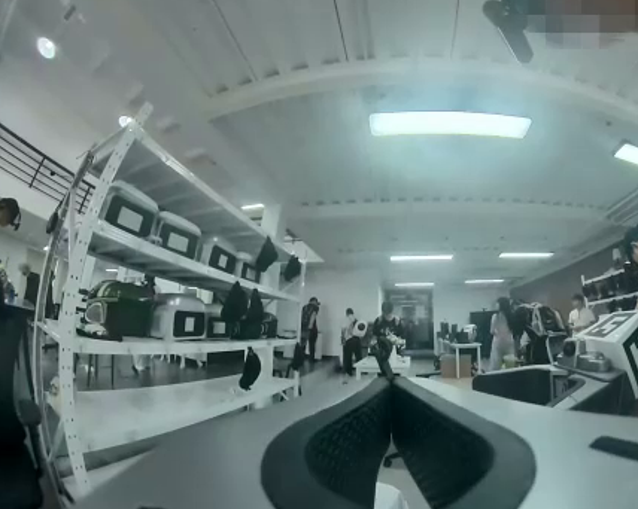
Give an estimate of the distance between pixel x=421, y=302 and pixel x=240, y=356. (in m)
Around 4.354 metres.
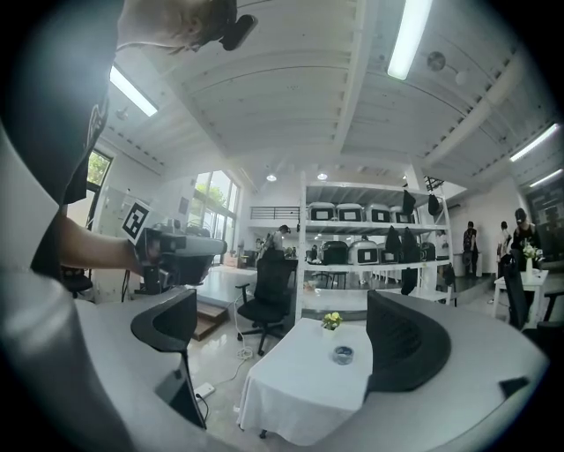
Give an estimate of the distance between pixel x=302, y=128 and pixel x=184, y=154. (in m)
Around 2.299 metres.
